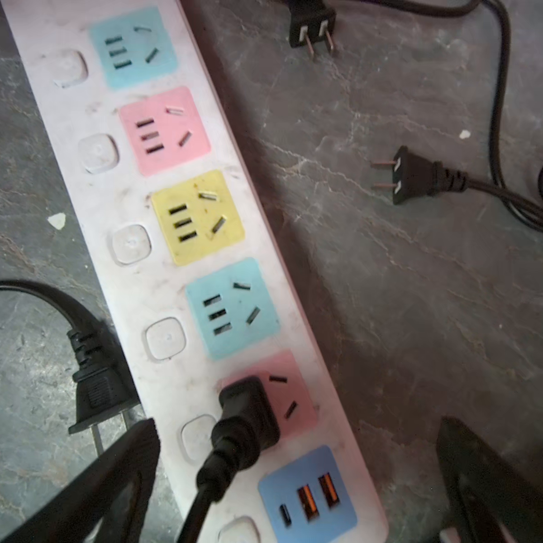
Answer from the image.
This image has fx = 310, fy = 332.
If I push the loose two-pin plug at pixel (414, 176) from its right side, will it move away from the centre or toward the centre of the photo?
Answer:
toward the centre
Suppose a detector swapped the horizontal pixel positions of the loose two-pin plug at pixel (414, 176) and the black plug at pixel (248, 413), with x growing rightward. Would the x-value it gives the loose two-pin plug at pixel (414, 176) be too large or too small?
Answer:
too small
